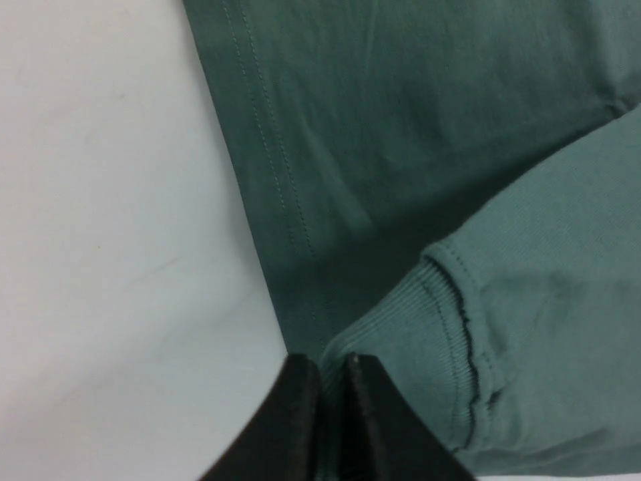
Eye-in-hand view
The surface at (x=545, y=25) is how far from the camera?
22.8 centimetres
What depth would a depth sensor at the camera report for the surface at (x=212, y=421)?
25.5 centimetres
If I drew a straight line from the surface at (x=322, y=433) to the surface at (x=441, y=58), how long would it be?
16.7 centimetres
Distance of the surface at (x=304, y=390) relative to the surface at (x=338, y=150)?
15.0 centimetres
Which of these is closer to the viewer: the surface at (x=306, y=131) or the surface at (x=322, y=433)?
The surface at (x=322, y=433)
